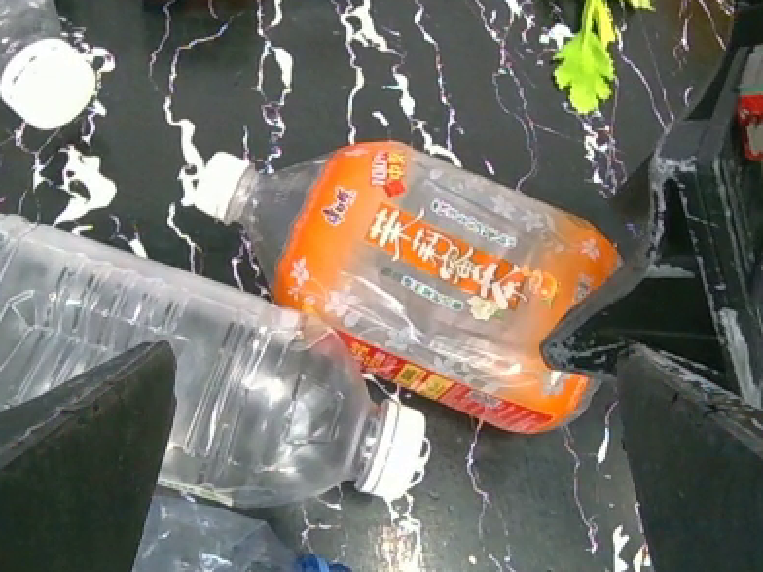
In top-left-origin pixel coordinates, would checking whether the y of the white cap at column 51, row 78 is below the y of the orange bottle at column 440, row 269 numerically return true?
yes
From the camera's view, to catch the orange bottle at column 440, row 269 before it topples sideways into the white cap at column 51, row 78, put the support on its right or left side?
left
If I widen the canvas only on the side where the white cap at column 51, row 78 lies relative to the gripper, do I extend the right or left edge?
left
